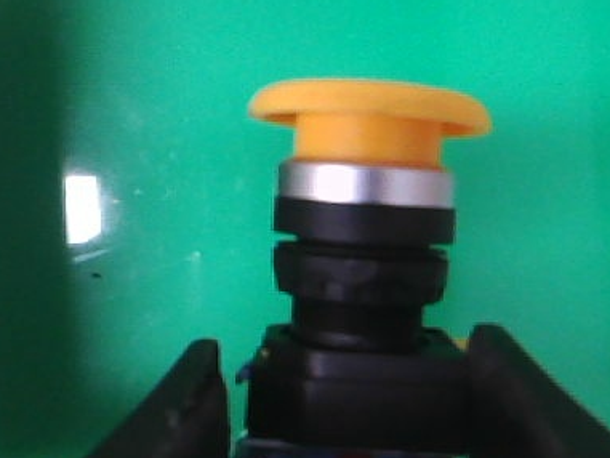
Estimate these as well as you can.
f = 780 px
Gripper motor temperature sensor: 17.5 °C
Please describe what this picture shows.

A suction gripper with an orange cup, a silver ring and a black body is seen over a smooth green surface, with dark, blurry shapes along the bottom edge.

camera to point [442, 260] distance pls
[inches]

4.3 inches

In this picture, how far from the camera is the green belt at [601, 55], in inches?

6.9 inches

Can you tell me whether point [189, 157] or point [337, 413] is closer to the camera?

Point [337, 413]

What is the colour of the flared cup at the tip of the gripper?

The flared cup is orange.

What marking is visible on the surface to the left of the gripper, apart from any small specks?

A bright white patch of glare

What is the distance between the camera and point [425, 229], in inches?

4.2 inches

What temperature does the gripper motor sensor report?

17.5 °C

